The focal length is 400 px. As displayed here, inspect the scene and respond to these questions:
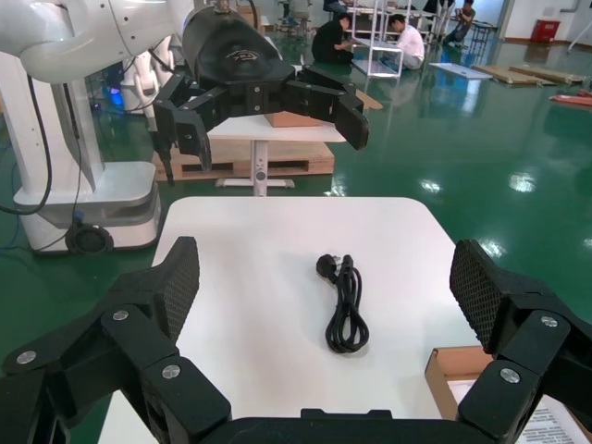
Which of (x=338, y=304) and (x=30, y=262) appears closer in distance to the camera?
(x=338, y=304)

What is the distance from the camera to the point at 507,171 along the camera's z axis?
289.7cm

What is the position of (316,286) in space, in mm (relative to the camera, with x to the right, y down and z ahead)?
(35, 109, 680)

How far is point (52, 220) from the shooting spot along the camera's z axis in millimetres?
1766

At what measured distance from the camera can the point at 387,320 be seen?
24.17 inches

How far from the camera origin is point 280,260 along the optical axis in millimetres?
742

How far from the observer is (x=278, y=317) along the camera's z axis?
623 mm

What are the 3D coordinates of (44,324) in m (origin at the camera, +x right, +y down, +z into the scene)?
(-1.016, 0.414, 1.632)

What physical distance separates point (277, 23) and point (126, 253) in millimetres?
4425

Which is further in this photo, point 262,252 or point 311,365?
point 262,252

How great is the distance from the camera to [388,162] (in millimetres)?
3043

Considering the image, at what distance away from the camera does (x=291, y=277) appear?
0.702m

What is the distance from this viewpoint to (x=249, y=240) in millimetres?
793

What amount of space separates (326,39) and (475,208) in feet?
10.432

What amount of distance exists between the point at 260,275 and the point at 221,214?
0.742 feet

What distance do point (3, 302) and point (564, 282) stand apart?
258.7 cm

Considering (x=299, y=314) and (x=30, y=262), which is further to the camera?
(x=30, y=262)

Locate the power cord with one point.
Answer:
[345, 304]
